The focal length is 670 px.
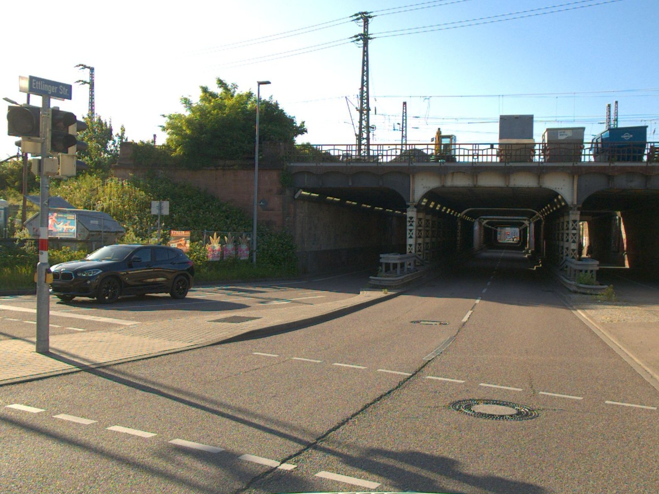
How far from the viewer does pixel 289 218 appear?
3506cm

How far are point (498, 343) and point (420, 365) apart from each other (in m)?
3.01

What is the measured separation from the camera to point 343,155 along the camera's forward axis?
39.9 m

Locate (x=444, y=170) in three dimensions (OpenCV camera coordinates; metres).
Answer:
(5.68, -3.62, 33.13)

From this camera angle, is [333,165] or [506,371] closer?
[506,371]

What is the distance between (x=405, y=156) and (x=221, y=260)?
10539 mm

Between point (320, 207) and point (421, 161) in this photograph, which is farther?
point (320, 207)

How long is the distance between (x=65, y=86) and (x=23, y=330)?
4573 mm

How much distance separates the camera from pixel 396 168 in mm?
33764

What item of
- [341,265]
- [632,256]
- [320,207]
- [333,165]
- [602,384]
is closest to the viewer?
[602,384]

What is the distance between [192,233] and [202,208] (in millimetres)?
2594

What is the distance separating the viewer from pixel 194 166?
35949 mm

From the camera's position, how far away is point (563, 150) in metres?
31.5

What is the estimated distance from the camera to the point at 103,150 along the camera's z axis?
5776 centimetres

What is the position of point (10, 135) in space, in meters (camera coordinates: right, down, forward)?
(-4.09, -1.36, 8.69)

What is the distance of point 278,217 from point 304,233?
2.30 meters

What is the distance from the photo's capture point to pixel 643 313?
17.3 metres

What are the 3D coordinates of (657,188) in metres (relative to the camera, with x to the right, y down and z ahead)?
(15.44, -2.60, 31.43)

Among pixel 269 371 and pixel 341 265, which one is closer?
pixel 269 371

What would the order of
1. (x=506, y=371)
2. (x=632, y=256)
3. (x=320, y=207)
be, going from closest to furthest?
(x=506, y=371), (x=320, y=207), (x=632, y=256)

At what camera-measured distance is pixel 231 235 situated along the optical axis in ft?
99.7

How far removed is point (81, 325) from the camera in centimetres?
1271

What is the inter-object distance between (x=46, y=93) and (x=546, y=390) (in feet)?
24.1
